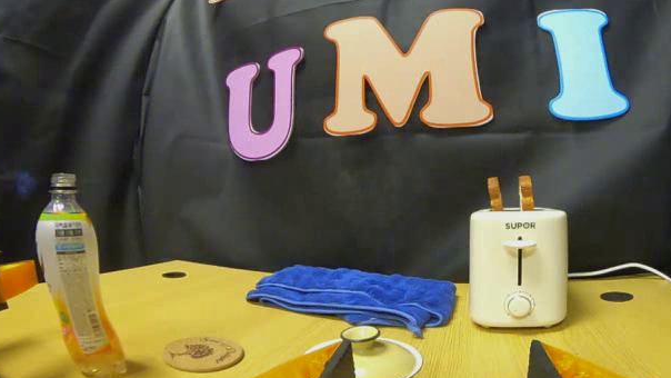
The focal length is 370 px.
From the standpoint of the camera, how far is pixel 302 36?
0.92m

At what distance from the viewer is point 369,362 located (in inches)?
8.93

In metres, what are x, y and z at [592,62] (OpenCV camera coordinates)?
(0.542, -0.331, 0.590)

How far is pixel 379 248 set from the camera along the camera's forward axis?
2.760 ft

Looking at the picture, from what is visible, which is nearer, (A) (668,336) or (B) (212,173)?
(A) (668,336)

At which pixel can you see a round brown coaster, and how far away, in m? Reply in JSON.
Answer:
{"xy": [203, 354], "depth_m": 0.366}

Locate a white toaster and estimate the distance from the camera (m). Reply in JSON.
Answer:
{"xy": [518, 266], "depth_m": 0.395}

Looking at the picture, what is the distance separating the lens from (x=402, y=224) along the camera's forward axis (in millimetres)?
809

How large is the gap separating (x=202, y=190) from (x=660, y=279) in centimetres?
123.6

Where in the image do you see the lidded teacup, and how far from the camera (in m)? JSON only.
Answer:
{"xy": [381, 377], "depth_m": 0.215}

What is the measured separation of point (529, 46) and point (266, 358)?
842 mm

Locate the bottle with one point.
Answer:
(73, 280)

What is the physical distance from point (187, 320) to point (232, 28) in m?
1.01

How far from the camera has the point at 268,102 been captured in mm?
979

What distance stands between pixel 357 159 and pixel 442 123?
22.4 centimetres

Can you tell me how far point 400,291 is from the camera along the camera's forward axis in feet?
1.85

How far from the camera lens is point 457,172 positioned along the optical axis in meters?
0.74

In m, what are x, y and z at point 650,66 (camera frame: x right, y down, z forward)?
(0.655, -0.324, 0.506)

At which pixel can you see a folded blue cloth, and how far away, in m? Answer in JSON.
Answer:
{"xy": [353, 295], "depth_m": 0.542}

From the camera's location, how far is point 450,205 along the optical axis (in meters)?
0.76

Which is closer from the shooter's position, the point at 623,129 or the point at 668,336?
the point at 668,336
